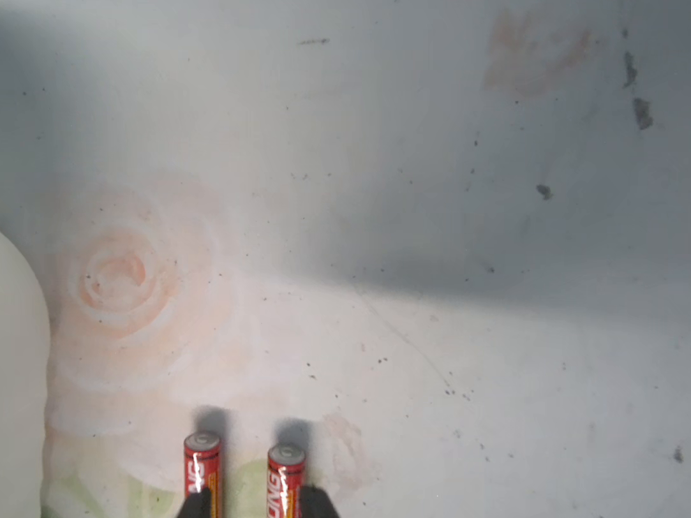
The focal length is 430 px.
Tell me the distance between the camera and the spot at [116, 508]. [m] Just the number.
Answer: 0.153
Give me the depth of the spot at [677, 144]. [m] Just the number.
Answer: 0.155
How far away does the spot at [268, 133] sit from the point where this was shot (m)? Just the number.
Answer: 0.141
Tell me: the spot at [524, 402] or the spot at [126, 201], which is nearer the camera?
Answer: spot at [126, 201]
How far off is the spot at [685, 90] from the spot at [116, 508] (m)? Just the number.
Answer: 0.231
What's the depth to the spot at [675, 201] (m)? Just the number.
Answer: 0.158
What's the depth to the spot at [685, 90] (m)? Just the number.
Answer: 0.153
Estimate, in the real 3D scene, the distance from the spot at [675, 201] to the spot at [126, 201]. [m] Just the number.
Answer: 0.173
